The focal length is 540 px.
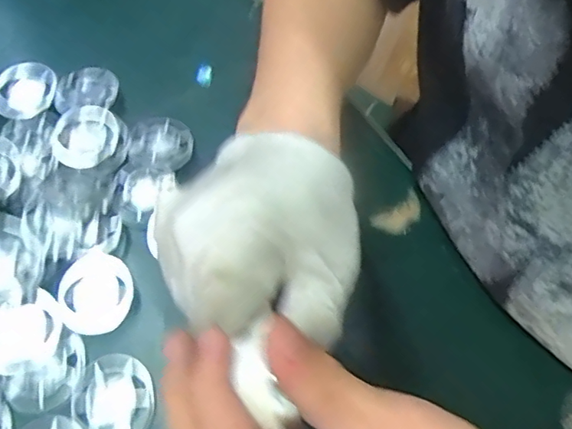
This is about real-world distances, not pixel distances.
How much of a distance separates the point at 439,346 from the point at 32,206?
25.2cm

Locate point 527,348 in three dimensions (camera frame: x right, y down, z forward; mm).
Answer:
(143, 79, 312)

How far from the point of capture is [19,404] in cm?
27.4

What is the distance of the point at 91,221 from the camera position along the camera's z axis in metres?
0.314

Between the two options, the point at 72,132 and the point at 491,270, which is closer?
the point at 491,270

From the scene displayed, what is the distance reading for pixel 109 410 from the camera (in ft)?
0.893

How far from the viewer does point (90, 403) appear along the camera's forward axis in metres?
0.273

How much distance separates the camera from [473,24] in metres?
0.260

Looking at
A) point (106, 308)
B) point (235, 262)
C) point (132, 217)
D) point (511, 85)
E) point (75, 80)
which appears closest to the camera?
point (235, 262)

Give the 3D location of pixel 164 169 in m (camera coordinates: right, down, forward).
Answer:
(-0.076, -0.028, 0.339)

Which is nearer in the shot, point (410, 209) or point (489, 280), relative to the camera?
point (489, 280)

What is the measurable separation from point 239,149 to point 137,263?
11.3 centimetres

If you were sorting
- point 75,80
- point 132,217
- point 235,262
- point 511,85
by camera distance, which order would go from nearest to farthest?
point 235,262 → point 511,85 → point 132,217 → point 75,80

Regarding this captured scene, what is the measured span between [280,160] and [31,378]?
0.169 m

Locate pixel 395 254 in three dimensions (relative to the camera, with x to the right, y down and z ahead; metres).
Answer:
(0.068, 0.025, 0.332)

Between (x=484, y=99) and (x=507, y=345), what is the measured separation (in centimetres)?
14.6

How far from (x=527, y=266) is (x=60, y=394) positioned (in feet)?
0.823

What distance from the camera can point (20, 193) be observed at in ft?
1.033

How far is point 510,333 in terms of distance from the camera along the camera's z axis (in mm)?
317

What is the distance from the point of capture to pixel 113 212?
0.324 metres

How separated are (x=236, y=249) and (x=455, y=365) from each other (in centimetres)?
19.1

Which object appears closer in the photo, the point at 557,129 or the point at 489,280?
the point at 557,129

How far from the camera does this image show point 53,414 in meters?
0.274
